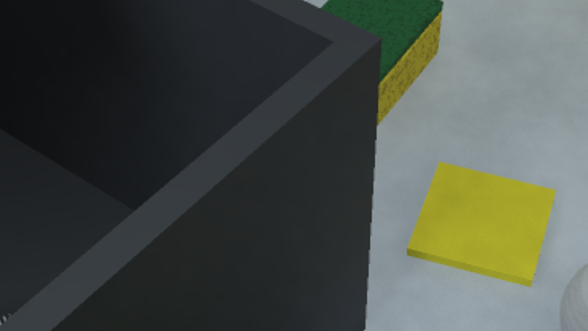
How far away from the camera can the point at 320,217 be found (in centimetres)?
38.5

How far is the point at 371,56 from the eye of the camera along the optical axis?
360 mm

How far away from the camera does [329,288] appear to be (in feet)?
1.390

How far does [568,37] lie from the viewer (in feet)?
2.063
